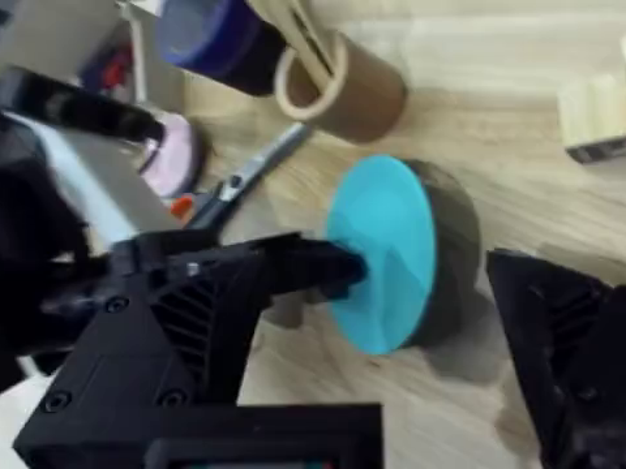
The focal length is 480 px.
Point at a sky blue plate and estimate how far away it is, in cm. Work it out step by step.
Position in the image: (382, 226)
Opposite edges: (375, 157), (389, 351)
Size in pixels = sqrt((389 - 375)**2 + (351 - 157)**2) = 195 px
Real size ~ 11.1 cm
Depth = focal length * real size / size in pixels = 480 * 11.1 / 195 = 27.3 cm
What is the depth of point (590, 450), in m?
0.103
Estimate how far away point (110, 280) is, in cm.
28.4
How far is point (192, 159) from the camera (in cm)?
42.9
